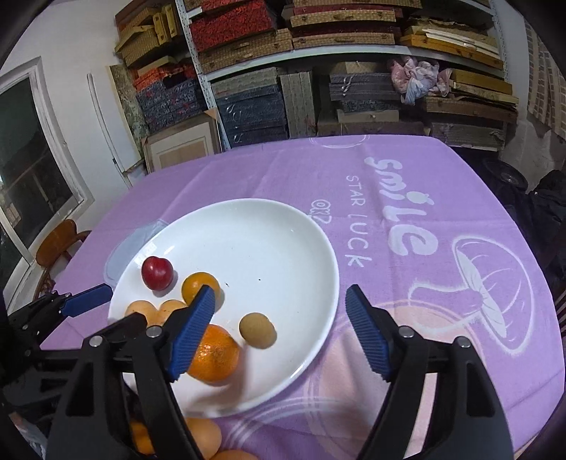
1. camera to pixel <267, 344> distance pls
~15.9 centimetres
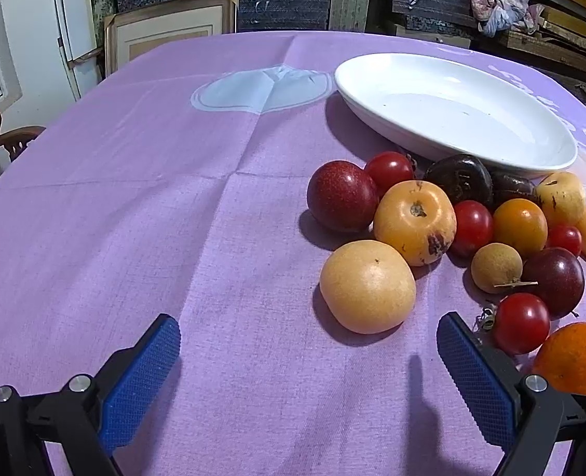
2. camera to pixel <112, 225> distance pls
~19.5 centimetres
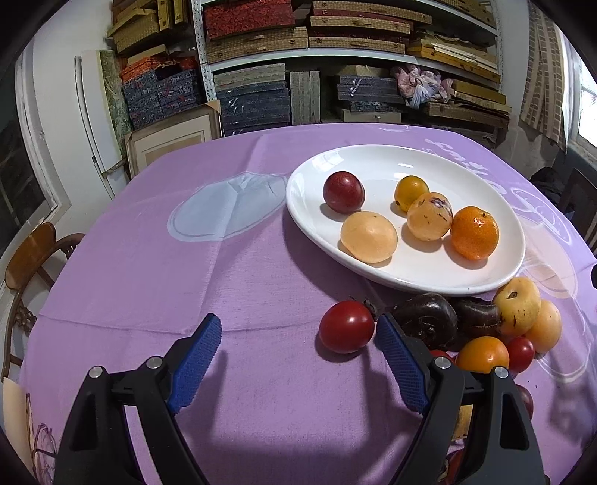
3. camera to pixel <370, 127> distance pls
~50.8 centimetres
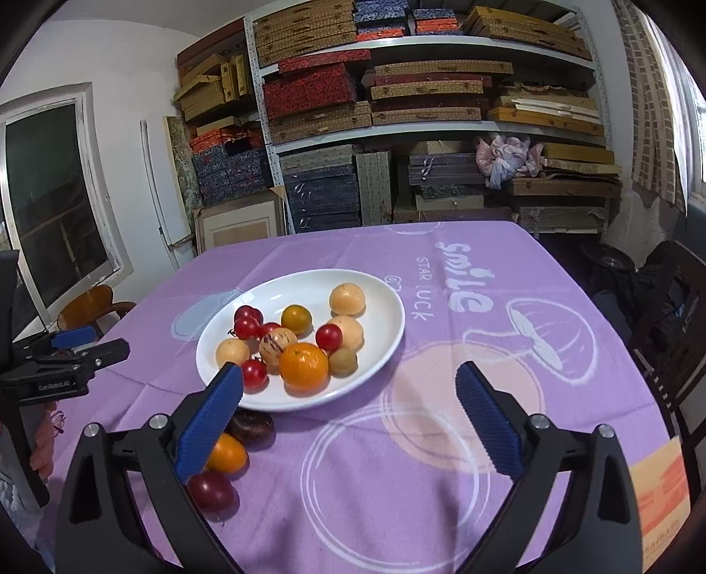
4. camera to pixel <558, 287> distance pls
~33.5 centimetres
